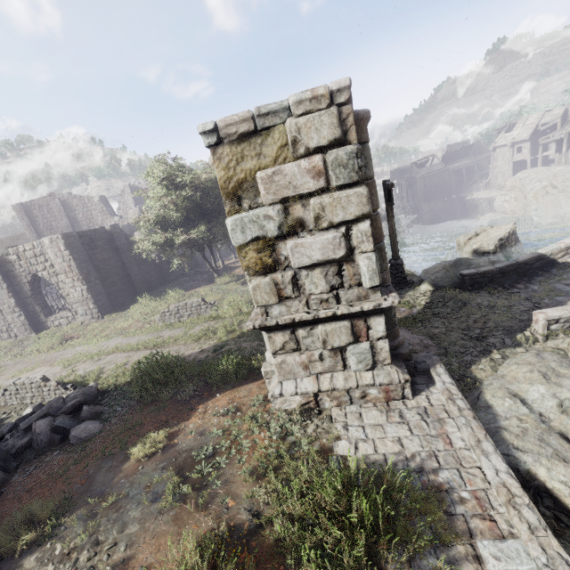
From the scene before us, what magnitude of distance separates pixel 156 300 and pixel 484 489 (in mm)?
18648

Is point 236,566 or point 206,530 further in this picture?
point 206,530

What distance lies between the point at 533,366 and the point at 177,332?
39.4ft

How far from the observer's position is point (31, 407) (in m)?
8.98

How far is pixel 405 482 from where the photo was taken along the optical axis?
4.14 meters

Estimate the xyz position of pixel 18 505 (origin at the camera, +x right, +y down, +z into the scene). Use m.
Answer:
(-4.90, 4.05, 5.24)

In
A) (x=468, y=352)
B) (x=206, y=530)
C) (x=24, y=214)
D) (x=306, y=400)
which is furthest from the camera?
(x=24, y=214)

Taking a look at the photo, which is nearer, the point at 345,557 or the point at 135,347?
the point at 345,557

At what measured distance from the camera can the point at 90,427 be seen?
7.46m

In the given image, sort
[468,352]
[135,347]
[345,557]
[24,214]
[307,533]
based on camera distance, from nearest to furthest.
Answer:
[345,557], [307,533], [468,352], [135,347], [24,214]

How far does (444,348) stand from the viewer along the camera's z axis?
26.5 ft

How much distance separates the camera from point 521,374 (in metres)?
6.40

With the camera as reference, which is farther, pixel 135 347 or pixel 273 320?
pixel 135 347

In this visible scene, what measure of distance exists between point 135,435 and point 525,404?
27.9ft

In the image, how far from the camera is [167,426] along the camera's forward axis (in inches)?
258

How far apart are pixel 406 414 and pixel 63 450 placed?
8174 mm

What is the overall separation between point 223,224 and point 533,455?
60.7ft

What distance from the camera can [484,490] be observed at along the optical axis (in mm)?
4129

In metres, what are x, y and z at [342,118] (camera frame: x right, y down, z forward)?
(0.93, -2.69, 4.61)

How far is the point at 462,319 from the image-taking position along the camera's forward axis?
30.2 ft

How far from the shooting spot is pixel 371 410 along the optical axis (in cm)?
601

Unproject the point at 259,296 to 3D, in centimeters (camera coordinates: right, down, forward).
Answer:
(-52, 23, 582)

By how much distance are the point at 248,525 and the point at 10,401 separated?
11300 millimetres
